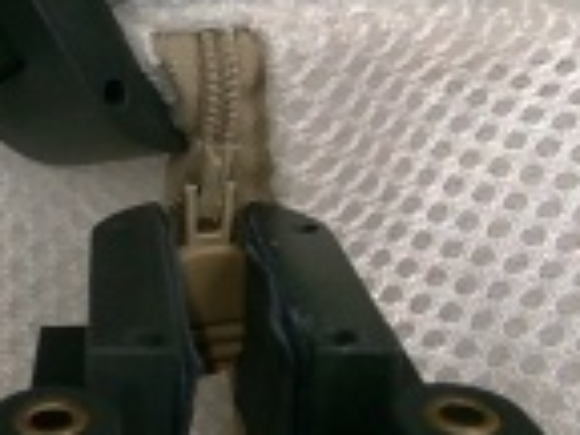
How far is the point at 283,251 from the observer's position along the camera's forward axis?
0.280ft

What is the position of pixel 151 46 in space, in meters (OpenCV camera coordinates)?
(-0.016, -0.020, 0.099)

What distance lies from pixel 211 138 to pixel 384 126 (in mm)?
32

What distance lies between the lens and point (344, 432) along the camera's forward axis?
0.072m

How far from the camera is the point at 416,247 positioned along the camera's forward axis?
0.108 m

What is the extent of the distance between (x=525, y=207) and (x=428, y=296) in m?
0.021

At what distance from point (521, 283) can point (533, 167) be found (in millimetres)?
17

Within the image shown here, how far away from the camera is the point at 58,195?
11.6 cm

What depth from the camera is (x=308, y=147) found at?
110mm

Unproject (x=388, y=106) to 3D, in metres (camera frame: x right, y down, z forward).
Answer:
(0.013, -0.015, 0.121)

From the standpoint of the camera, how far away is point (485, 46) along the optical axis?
0.405 feet

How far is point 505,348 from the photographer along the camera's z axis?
104 mm

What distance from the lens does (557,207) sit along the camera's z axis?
0.117 m

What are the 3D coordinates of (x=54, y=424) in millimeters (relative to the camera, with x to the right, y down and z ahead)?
(-17, 15, 63)

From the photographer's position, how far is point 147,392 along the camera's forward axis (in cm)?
6.8
